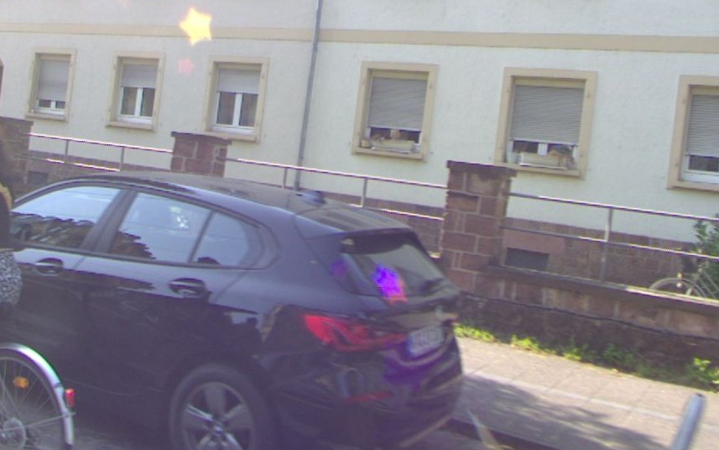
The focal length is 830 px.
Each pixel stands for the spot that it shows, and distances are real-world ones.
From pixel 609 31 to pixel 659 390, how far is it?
798 centimetres

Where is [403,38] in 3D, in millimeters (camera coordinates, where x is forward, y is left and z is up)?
(15330, -780, 3327)

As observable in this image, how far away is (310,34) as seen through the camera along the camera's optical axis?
16116 mm

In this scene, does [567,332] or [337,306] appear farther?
[567,332]

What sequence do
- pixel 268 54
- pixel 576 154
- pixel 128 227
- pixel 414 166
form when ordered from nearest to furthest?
pixel 128 227
pixel 576 154
pixel 414 166
pixel 268 54

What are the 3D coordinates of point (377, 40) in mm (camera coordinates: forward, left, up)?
(15542, -290, 3334)

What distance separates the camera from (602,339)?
26.1 feet

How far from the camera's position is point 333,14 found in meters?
15.9

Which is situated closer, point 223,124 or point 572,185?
point 572,185

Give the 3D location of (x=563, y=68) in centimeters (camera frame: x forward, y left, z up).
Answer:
(1416, -333, 253)

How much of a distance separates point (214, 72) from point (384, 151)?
4345 mm

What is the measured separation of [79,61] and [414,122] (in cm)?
849

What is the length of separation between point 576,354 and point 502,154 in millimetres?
7084

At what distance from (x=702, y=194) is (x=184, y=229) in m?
10.8

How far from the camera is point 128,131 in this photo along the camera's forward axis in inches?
709

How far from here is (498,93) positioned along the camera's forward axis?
47.9ft

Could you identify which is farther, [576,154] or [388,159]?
[388,159]

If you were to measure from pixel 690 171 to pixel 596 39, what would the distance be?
8.16 feet

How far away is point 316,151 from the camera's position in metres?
16.1

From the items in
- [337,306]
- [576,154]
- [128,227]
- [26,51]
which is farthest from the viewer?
[26,51]

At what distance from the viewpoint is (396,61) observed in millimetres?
15405

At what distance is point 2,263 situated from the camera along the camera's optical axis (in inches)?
129

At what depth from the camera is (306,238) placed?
4122 millimetres
